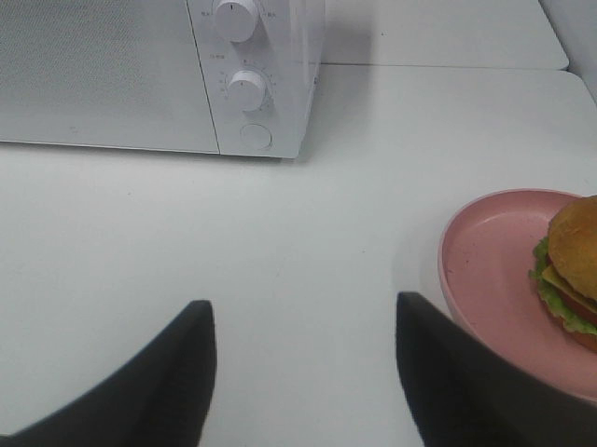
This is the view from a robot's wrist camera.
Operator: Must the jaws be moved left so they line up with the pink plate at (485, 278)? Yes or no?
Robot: no
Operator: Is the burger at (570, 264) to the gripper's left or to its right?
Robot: I'm going with right.
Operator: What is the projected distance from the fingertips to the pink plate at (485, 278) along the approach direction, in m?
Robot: The pink plate at (485, 278): 0.265m.
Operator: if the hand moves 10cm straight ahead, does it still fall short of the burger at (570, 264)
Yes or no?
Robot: yes
